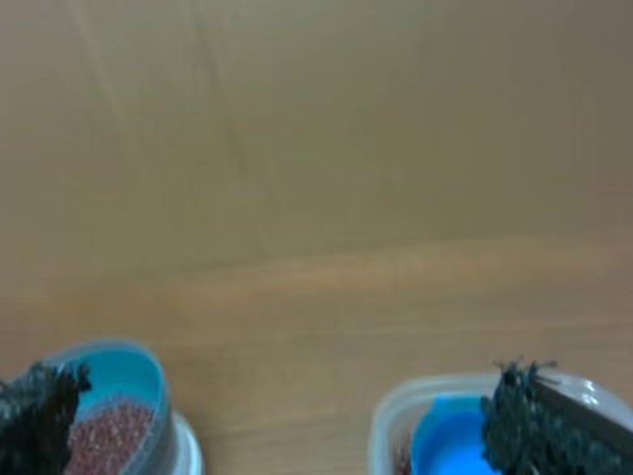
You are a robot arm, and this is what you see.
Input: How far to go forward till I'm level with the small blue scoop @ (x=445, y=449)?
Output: Roughly 13.3 centimeters
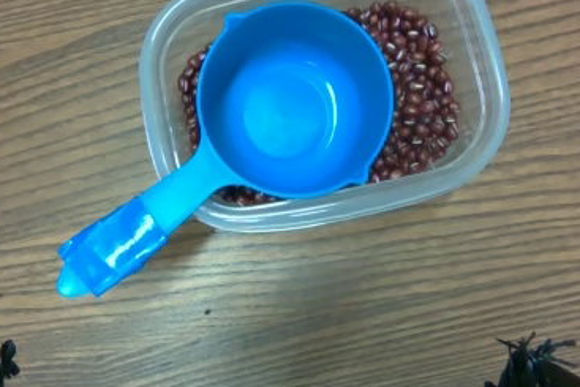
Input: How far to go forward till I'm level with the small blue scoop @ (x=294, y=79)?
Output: Roughly 19.1 centimeters
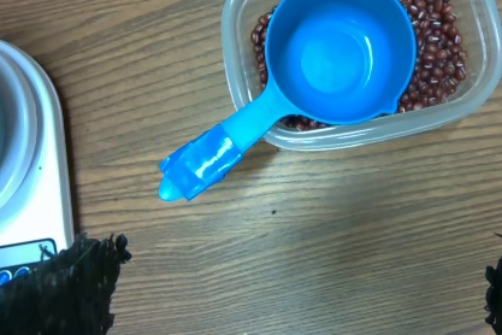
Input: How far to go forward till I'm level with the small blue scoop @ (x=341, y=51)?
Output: Roughly 18.7 centimeters
